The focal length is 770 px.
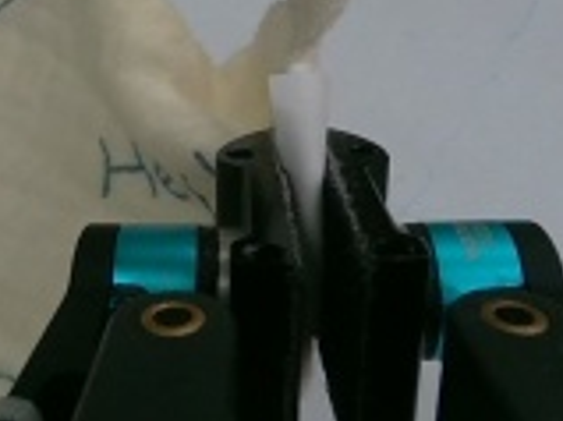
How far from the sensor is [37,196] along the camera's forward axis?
149 millimetres

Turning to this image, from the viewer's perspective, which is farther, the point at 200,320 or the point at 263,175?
the point at 263,175

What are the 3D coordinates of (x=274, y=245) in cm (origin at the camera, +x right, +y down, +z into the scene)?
(-0.1, 0.4, 8.2)

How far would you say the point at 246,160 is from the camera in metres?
0.10

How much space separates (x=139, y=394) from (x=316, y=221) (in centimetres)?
4.2

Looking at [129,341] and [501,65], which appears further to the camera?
[501,65]

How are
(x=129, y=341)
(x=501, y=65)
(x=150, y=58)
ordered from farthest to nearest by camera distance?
(x=501, y=65), (x=150, y=58), (x=129, y=341)

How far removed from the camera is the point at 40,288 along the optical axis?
14.5 cm

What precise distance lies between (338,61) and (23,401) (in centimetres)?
13.5

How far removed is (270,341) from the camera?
8.1 cm

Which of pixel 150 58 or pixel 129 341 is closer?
pixel 129 341

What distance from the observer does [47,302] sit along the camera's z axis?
0.14m

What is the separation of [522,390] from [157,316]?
32 mm

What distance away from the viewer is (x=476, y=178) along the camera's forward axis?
17.4cm

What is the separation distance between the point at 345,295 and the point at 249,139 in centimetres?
2.8

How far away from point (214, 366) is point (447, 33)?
152 millimetres

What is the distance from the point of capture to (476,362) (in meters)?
0.07

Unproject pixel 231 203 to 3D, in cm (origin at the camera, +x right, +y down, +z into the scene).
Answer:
(-0.6, -0.1, 9.3)

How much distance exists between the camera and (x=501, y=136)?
0.596 ft

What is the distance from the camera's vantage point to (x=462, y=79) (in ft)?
0.62

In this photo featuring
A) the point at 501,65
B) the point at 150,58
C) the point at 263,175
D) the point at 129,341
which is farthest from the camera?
the point at 501,65

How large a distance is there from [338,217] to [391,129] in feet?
0.30

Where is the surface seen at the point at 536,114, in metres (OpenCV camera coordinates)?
(0.059, -0.023, 0.186)
